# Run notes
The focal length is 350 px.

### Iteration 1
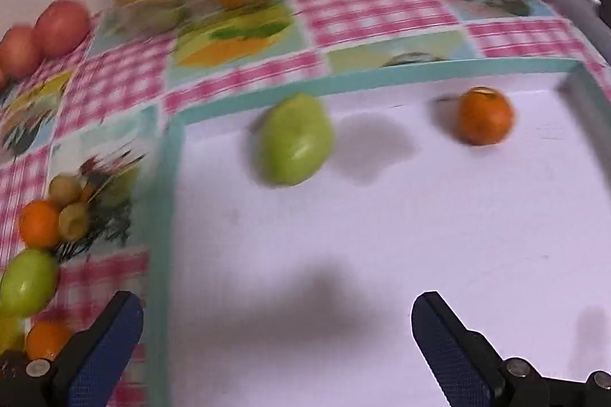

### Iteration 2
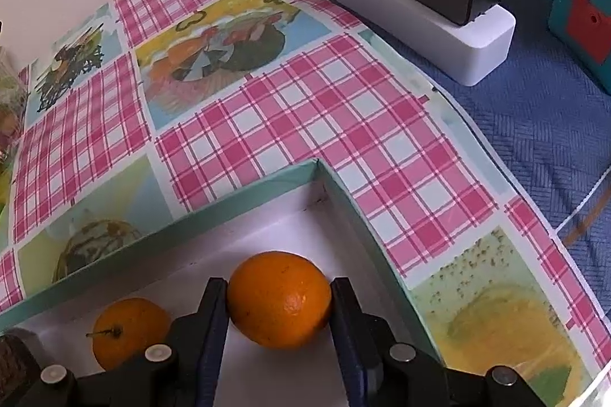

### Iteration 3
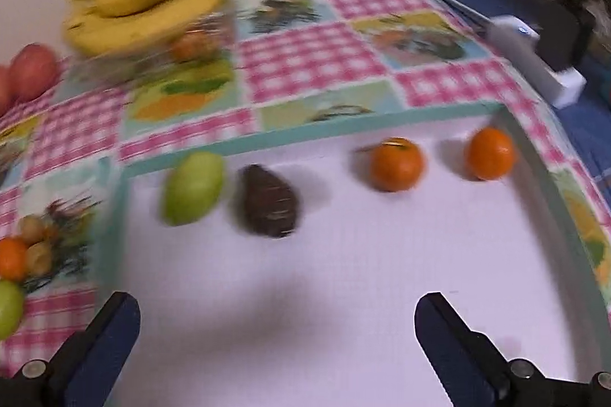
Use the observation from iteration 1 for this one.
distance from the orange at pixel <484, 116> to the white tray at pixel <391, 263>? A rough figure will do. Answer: ~10cm
